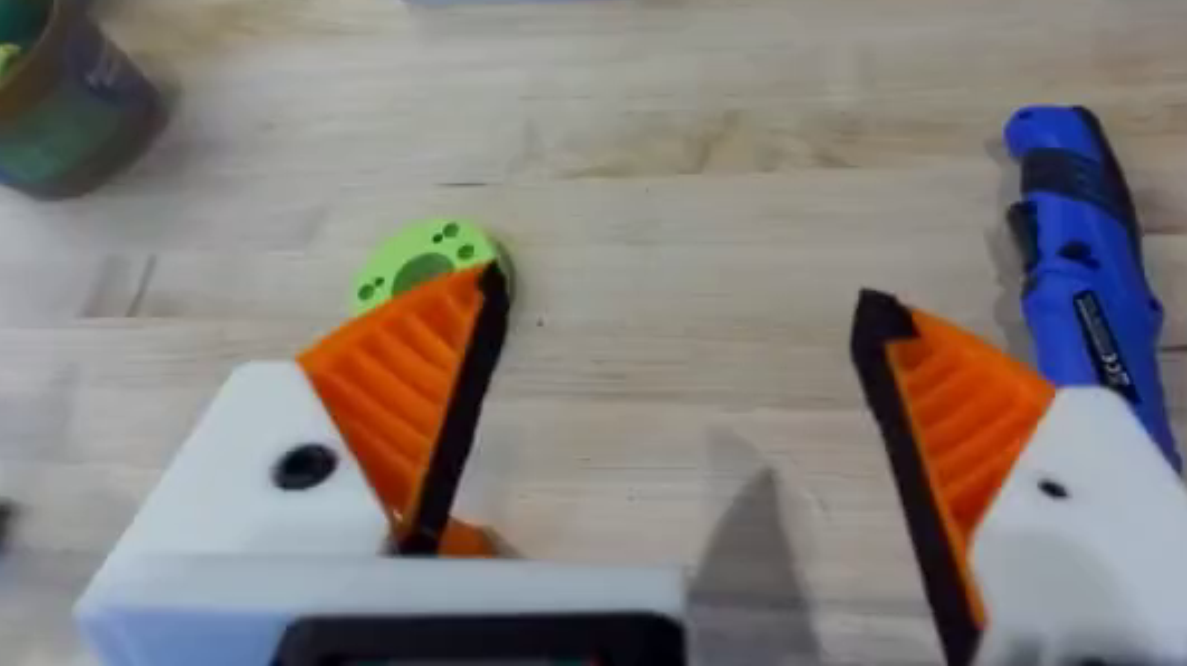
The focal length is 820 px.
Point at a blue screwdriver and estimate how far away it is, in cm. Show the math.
Pixel: (1087, 276)
Endpoints: (1023, 310), (1145, 276)
Span in the image = sqrt((1145 - 1023)^2 + (310 - 276)^2) = 127 px
True span ≈ 5.2 cm
Depth = focal length * true span / span in the image = 820 * 5.2 / 127 = 33.6 cm
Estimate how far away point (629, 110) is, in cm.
50.5
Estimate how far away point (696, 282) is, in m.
0.437
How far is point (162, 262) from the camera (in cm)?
53.2
